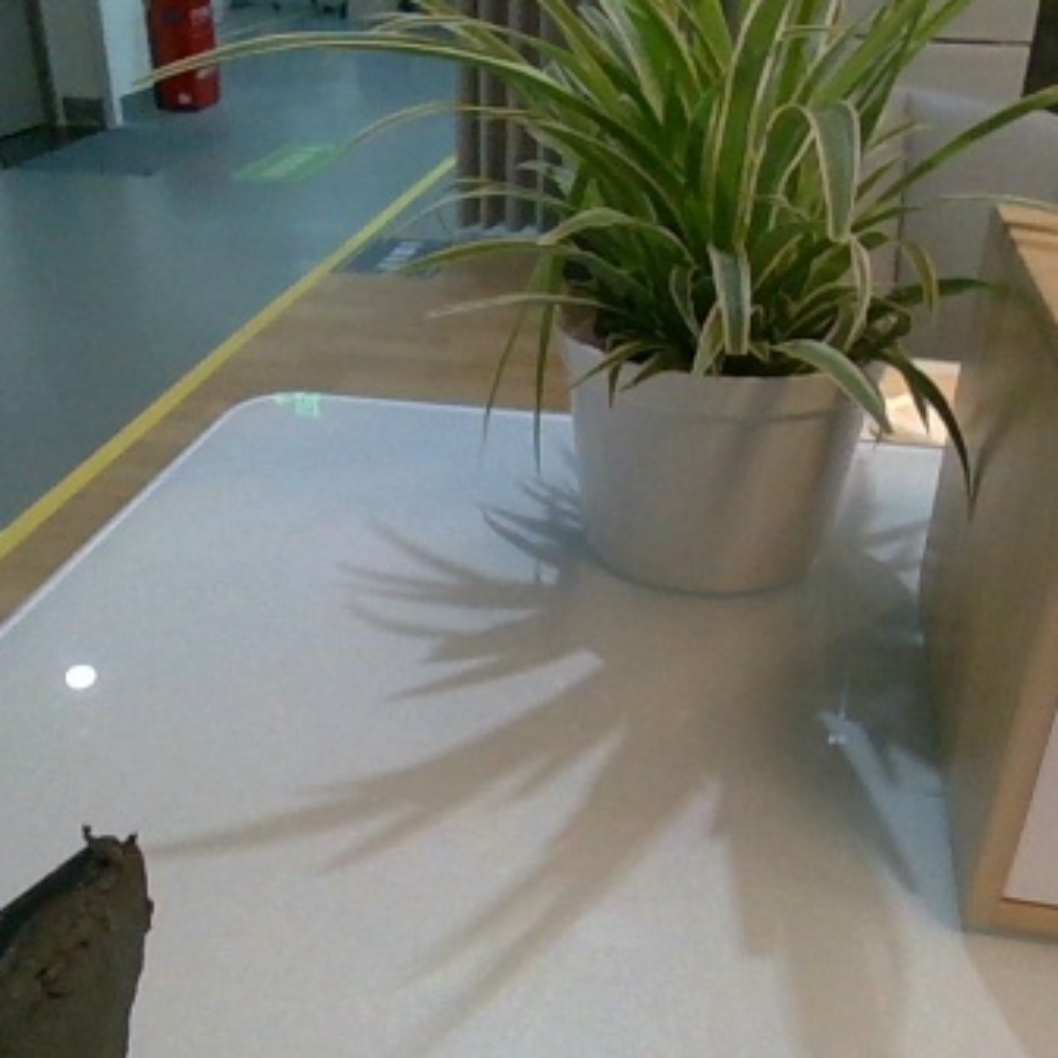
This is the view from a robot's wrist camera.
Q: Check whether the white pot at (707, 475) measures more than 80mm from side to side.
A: yep
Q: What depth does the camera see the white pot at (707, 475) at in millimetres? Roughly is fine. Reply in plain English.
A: 620mm, roughly.
